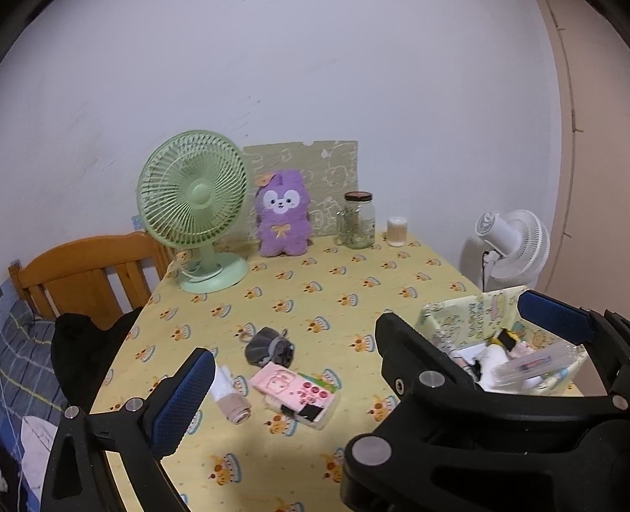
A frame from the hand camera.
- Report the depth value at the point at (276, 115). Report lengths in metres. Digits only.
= 0.608
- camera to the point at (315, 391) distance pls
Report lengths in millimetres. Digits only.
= 250
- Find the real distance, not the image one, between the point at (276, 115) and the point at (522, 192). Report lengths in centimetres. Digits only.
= 100.4
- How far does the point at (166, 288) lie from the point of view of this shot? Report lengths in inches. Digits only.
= 20.6
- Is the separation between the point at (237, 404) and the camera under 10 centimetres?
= Nope
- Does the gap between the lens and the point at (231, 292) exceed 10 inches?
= Yep
